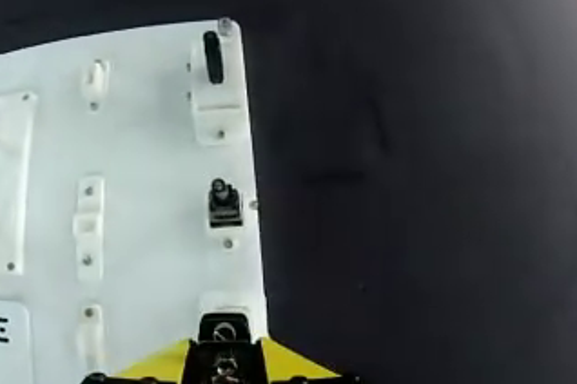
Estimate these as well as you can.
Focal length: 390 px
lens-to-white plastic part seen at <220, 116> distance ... 20.4 cm
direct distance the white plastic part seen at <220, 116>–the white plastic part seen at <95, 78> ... 8.3 cm
